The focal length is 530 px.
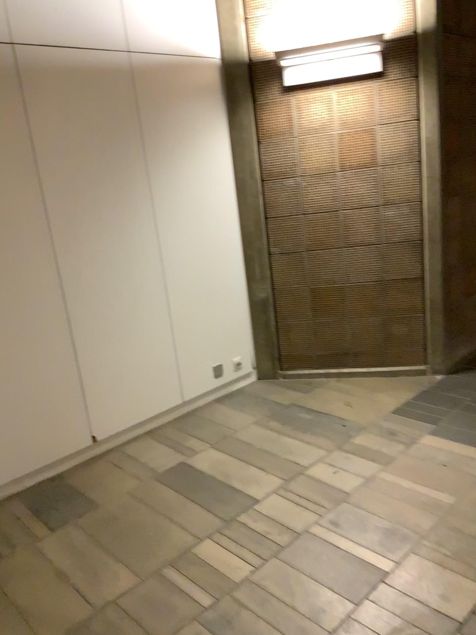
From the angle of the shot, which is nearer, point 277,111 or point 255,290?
point 277,111

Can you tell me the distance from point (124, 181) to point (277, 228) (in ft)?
3.73

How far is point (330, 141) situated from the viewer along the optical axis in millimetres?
3463

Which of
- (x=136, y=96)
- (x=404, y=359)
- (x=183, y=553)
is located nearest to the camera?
(x=183, y=553)

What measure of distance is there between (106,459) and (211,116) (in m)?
2.24

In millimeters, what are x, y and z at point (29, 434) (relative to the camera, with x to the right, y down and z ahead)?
(-1113, 664, 2838)

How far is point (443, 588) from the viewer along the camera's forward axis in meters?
1.87

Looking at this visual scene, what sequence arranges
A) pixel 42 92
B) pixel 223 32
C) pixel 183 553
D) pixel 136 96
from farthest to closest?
1. pixel 223 32
2. pixel 136 96
3. pixel 42 92
4. pixel 183 553

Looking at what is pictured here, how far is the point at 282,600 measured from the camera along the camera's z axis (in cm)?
189

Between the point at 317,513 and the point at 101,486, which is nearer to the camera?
the point at 317,513

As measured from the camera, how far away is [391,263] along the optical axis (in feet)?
11.8

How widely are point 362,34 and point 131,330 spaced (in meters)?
2.28

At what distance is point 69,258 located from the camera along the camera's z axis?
289 centimetres

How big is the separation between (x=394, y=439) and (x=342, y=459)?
0.35 m

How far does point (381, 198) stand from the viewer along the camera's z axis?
3.49 metres

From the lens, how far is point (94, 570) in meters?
2.15

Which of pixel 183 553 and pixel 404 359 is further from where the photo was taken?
pixel 404 359

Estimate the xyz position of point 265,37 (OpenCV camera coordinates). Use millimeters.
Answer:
(182, -1748, 3379)

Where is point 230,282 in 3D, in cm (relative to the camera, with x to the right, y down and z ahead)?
(-4, -19, 368)

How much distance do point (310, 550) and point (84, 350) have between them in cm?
163

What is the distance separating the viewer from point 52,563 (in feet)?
7.32

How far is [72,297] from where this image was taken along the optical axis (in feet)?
9.57

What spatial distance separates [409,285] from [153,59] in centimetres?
216
